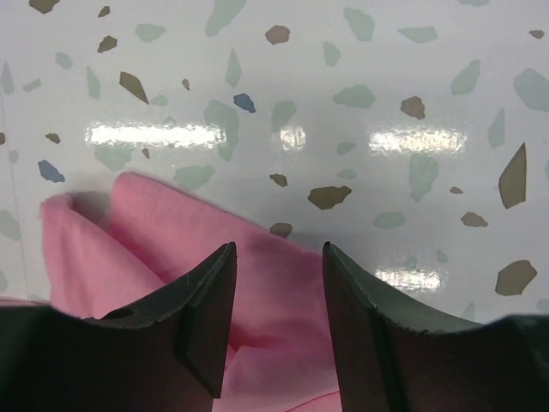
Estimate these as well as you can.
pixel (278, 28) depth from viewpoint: 0.14 metres
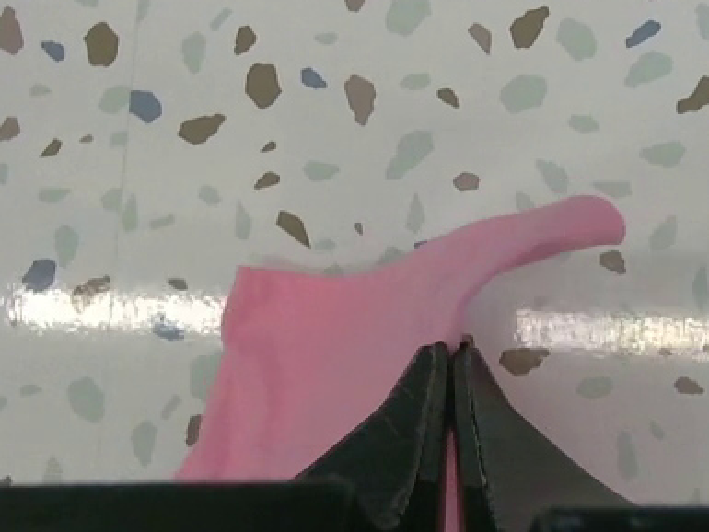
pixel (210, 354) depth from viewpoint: 0.30 metres
